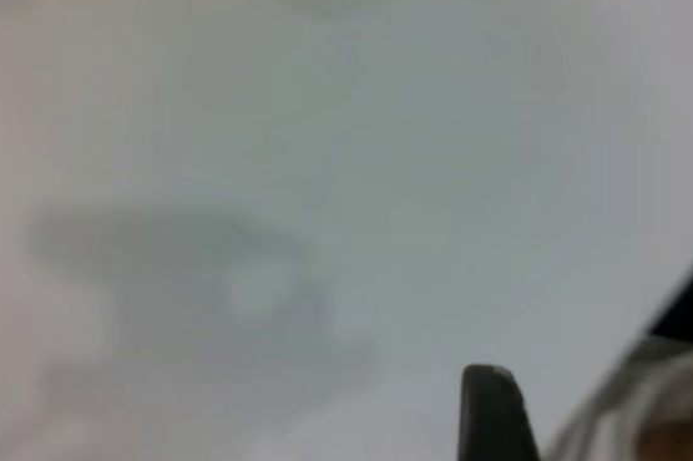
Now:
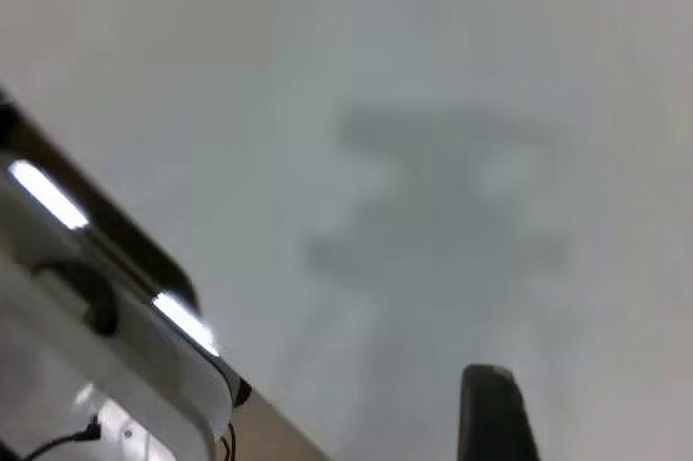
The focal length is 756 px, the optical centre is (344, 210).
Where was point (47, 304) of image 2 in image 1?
out of view
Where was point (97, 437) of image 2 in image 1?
out of view
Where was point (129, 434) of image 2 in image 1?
out of view
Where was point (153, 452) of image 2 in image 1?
out of view
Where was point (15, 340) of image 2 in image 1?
out of view
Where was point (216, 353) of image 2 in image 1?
out of view
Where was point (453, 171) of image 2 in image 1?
out of view
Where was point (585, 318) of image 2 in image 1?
[167, 186]
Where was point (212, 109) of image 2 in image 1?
out of view
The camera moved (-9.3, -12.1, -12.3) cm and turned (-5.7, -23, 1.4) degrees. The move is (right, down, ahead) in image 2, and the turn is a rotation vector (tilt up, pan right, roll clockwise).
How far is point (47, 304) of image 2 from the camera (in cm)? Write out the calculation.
Match in image 1: out of view, so can't triangulate
Depth ≈ 76.0 cm
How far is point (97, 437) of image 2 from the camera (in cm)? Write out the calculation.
Match in image 1: out of view, so can't triangulate
Depth ≈ 77.5 cm
